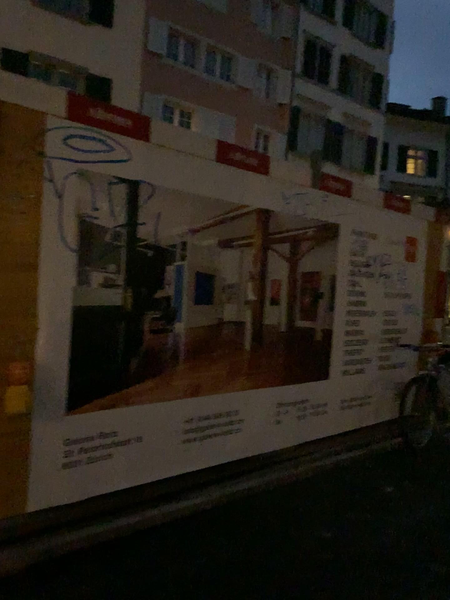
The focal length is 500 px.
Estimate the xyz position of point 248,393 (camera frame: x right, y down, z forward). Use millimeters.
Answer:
(171, 704, 3498)

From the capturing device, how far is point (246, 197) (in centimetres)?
335

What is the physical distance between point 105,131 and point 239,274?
1.26 metres

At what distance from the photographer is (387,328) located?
4668 millimetres

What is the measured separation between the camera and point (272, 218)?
358 cm

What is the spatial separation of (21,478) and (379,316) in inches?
131

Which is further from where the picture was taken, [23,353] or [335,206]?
[335,206]

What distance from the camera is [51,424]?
2.57 metres

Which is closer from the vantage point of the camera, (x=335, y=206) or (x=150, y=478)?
(x=150, y=478)

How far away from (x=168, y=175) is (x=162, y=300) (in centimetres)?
74

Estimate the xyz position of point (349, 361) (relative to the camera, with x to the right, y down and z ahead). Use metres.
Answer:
(1.09, 0.59, 4.34)

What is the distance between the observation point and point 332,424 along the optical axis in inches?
167

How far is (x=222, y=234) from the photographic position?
3.33 metres

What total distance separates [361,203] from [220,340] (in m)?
1.79

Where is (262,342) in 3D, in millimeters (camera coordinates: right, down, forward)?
(277, 352, 3600)

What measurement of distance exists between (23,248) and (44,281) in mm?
188

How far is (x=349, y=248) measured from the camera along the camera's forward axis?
418cm

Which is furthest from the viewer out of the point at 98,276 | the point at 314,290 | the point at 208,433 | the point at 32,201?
the point at 314,290

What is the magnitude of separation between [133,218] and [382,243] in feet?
8.39

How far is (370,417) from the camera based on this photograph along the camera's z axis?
4.68 metres

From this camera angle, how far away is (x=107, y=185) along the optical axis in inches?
107

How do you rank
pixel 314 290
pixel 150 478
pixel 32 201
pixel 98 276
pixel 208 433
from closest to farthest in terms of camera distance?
1. pixel 32 201
2. pixel 98 276
3. pixel 150 478
4. pixel 208 433
5. pixel 314 290
